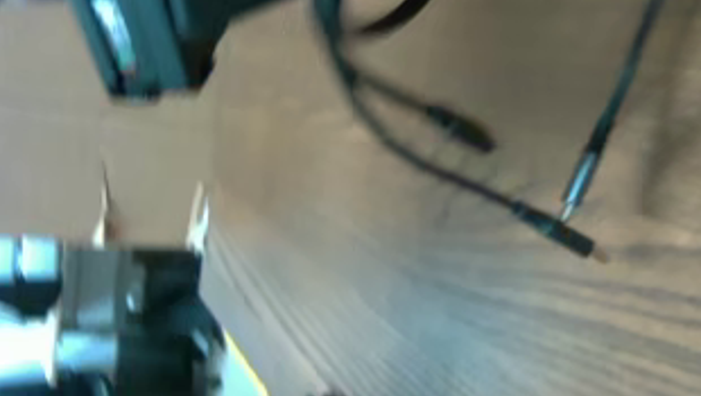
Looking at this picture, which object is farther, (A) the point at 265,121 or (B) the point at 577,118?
(A) the point at 265,121

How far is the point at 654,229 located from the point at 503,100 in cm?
12.6

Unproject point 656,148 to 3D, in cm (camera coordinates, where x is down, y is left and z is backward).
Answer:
(-2.0, -12.4, -28.1)

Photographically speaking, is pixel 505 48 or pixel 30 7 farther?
pixel 30 7

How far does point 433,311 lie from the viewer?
0.43 metres

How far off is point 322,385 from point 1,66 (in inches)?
19.59

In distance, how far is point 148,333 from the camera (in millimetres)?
3697

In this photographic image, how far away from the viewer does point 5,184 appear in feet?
2.77

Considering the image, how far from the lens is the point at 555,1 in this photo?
1.135 ft

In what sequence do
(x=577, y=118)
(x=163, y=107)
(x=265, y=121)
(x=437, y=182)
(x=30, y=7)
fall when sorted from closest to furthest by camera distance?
(x=577, y=118), (x=437, y=182), (x=265, y=121), (x=30, y=7), (x=163, y=107)

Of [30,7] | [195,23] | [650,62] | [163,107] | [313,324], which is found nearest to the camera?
[195,23]

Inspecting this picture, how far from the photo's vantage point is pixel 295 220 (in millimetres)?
660

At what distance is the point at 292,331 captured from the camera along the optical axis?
0.64m

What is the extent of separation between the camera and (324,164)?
1.974ft

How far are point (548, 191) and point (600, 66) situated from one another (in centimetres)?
6.5

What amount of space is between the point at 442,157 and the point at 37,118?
564 millimetres

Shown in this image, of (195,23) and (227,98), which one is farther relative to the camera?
(227,98)

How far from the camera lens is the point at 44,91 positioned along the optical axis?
84.6 centimetres

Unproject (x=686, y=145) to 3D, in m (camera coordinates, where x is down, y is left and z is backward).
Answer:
(-0.020, -0.130, -0.267)

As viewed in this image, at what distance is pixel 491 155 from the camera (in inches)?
15.30

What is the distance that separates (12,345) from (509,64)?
365.9 centimetres

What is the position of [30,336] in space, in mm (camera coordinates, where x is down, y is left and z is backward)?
(618, 1404, -3631)

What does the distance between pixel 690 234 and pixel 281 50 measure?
1.694ft
